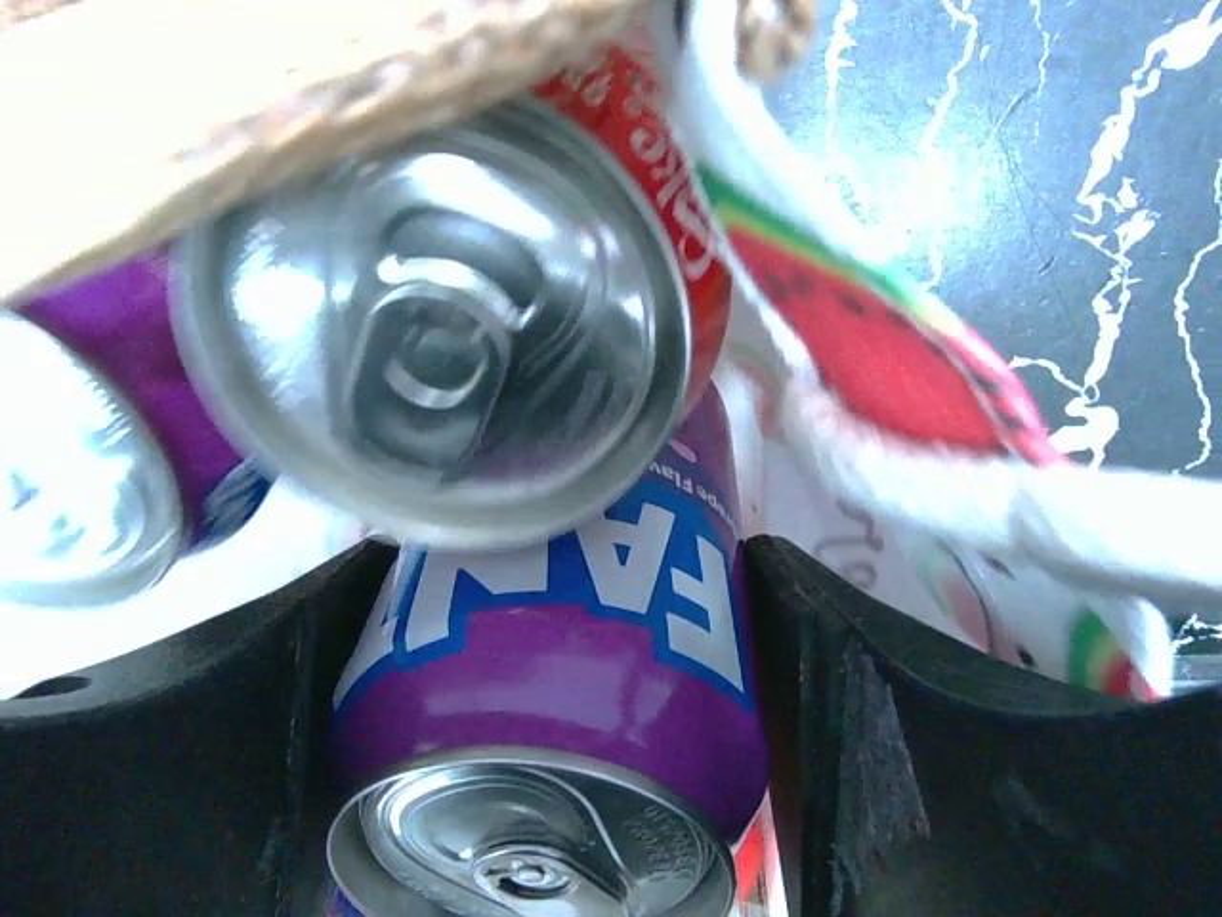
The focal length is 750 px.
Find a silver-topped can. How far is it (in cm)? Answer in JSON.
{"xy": [443, 329], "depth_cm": 7.8}
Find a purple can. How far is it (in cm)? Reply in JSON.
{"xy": [545, 705], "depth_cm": 7.9}
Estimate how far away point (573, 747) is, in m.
0.077
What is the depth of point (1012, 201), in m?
0.179
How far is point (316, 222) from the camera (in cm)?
7.3
